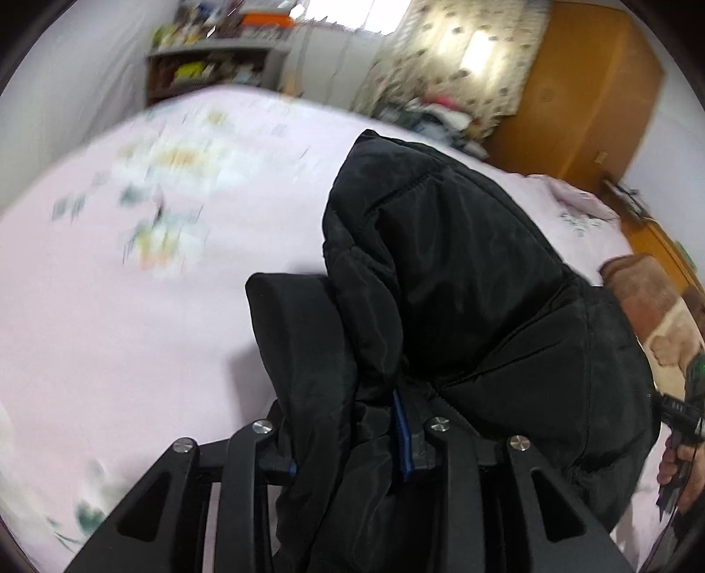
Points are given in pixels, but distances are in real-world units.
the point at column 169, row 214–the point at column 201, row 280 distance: 0.089 m
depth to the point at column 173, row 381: 0.131 m
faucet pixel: not in view
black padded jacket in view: yes
